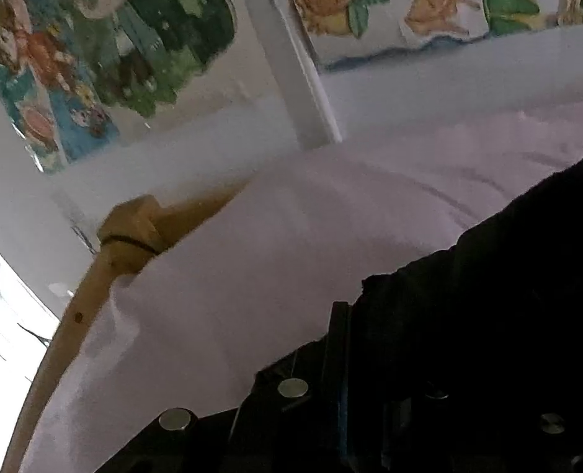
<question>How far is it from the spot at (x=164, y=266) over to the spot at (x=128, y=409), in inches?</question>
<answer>I'd say 5.5 in.</answer>
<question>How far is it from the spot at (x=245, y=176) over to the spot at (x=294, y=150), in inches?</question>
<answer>I'd say 3.2 in.</answer>
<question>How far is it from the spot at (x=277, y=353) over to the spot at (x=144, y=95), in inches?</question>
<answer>I'd say 15.2 in.</answer>
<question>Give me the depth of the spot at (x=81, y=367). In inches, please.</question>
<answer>About 11.0 in from the camera.</answer>
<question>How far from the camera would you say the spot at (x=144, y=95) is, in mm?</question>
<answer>Around 454 mm.</answer>
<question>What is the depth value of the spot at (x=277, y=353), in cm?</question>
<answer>About 23.4 cm from the camera.</answer>
